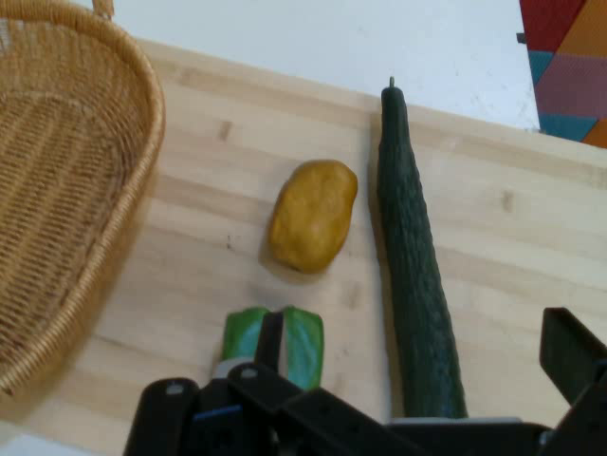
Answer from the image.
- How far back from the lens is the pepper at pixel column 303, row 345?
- 0.352 meters.
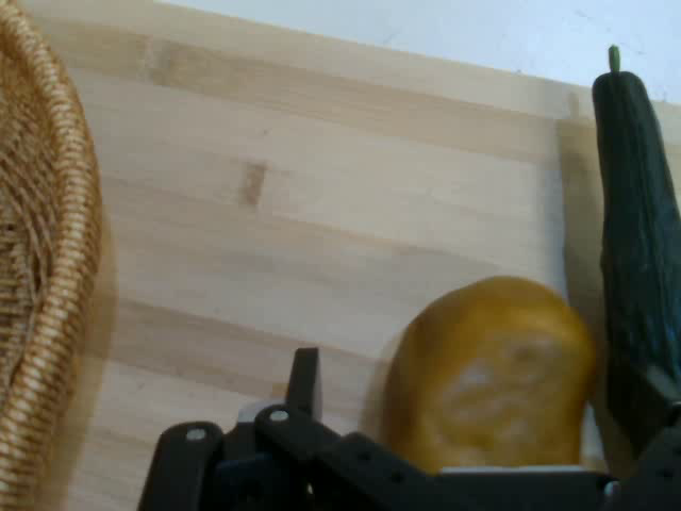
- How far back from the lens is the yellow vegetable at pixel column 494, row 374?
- 0.184 meters.
